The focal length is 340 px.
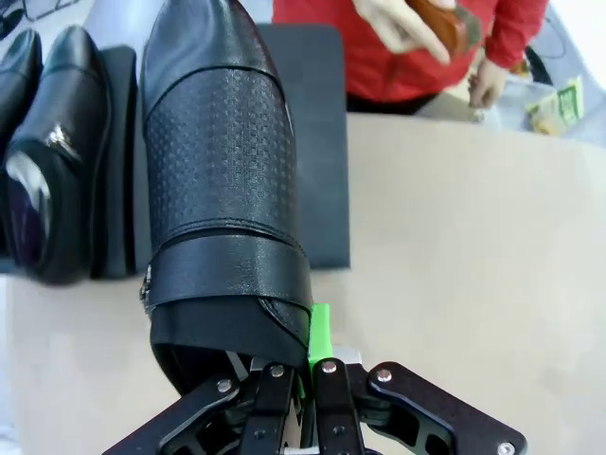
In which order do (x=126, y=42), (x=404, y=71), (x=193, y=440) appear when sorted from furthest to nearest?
(x=126, y=42), (x=404, y=71), (x=193, y=440)

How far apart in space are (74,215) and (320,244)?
22.7cm

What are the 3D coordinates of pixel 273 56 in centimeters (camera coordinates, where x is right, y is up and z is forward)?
(-3.1, 17.7, 31.3)

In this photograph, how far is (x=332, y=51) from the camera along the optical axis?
0.313 meters

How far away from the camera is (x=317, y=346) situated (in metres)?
0.119

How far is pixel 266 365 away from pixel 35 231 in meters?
0.289

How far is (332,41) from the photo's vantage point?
31.3cm

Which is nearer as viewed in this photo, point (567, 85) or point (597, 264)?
point (597, 264)

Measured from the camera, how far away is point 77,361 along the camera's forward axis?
1.123 ft

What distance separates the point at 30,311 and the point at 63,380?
0.343 ft

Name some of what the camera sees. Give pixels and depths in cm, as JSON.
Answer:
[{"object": "smooth shoe", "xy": [62, 153], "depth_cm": 23.3}, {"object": "black shoe", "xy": [222, 171], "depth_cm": 12.3}, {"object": "matte black stand", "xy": [321, 142], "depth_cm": 32.0}, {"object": "table", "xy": [473, 285], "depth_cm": 38.8}]

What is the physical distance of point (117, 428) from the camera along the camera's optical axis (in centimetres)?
32.8

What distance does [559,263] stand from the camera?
1.315 feet

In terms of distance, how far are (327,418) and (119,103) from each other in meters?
0.346

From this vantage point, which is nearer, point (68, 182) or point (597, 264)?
point (68, 182)

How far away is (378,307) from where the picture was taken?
37.8cm

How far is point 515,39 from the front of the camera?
44.2 cm

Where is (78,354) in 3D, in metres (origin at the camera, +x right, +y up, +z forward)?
(-0.283, -0.152, 0.345)
